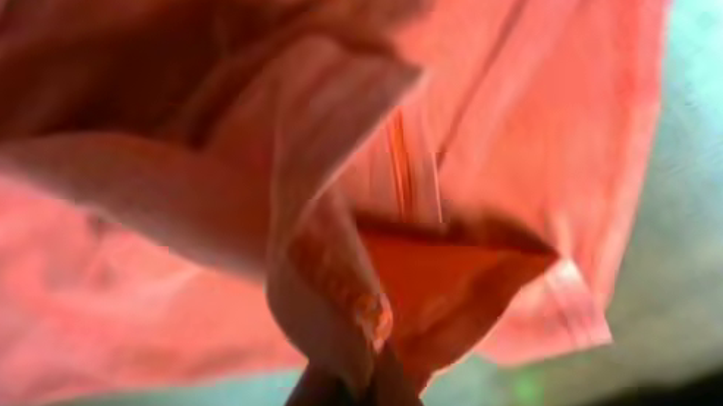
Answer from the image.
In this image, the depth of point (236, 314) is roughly 9.4in.
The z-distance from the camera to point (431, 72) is 6.1in.
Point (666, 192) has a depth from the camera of 7.1in.
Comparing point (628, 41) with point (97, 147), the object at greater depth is point (97, 147).
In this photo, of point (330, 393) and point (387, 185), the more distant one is point (387, 185).
